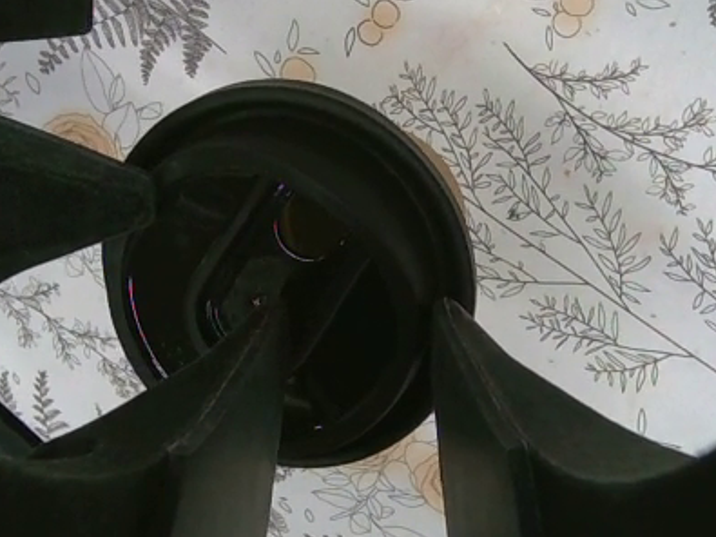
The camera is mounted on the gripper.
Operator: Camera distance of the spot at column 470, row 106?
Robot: It's roughly 0.231m from the lens.
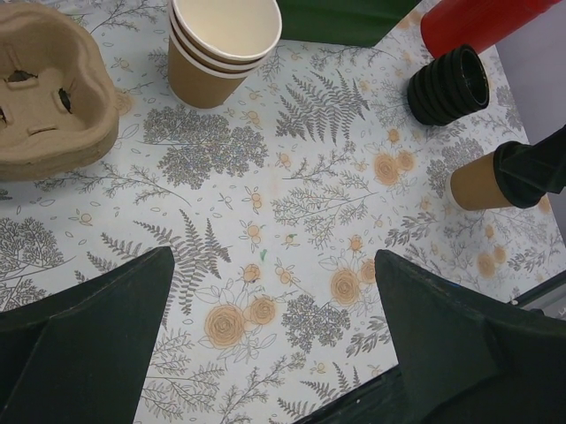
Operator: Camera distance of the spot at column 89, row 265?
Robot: It's roughly 0.294m from the lens.
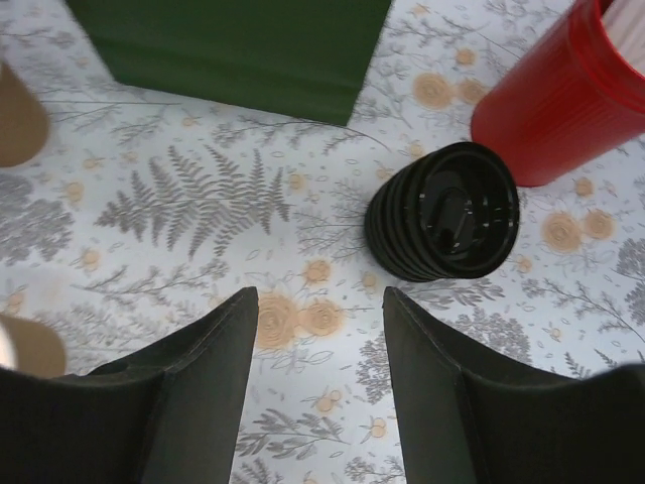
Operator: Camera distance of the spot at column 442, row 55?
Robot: It's roughly 0.392m from the lens.
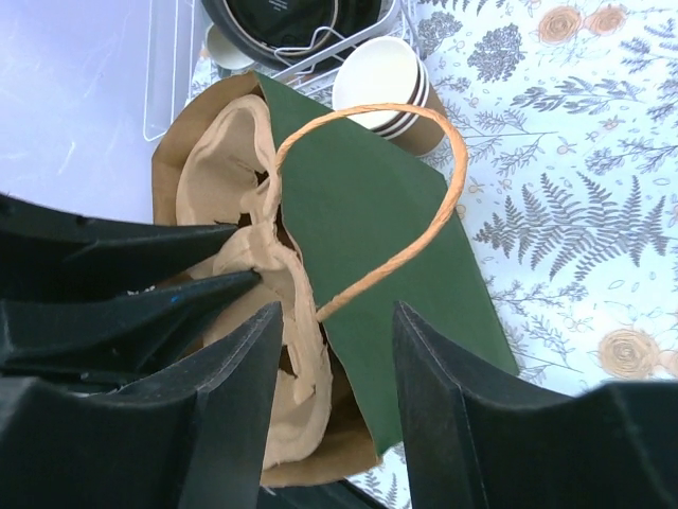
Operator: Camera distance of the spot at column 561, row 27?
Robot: It's roughly 0.402m from the lens.
